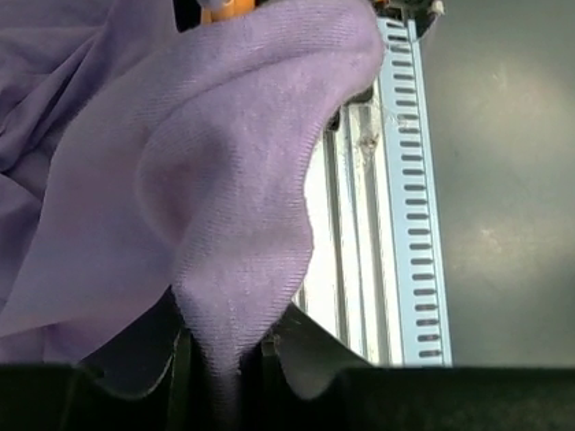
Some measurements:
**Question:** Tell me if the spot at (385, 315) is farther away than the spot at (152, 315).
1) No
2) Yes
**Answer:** 2) Yes

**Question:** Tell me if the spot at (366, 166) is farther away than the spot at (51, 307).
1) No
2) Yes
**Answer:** 2) Yes

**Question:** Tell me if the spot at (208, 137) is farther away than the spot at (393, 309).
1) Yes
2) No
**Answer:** 2) No

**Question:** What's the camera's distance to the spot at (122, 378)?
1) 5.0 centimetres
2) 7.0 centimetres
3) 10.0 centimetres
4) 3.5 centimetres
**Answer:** 2) 7.0 centimetres

